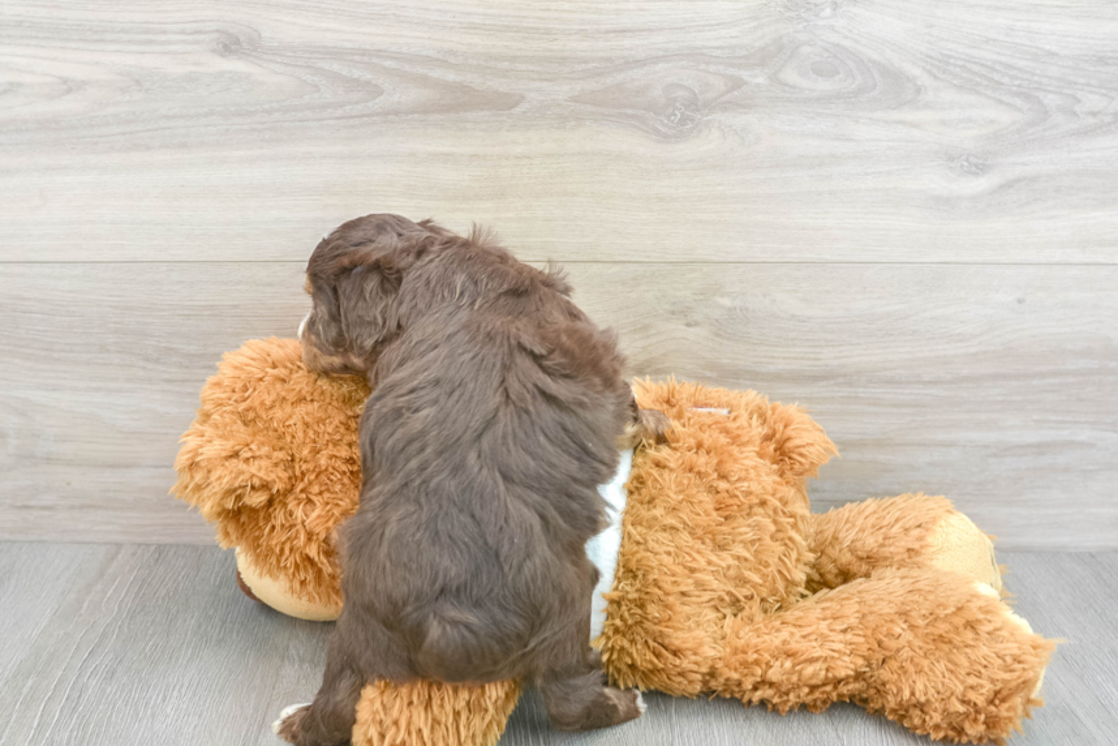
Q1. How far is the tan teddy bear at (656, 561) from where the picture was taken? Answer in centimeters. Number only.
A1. 67.9

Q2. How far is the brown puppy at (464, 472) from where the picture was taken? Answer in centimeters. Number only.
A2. 59.5

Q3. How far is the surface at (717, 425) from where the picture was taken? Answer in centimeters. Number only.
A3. 70.8

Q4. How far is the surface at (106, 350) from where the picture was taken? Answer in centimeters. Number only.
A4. 82.9

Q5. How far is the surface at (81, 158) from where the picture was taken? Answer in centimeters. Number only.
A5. 78.4

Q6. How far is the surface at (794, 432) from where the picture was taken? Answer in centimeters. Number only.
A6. 71.3

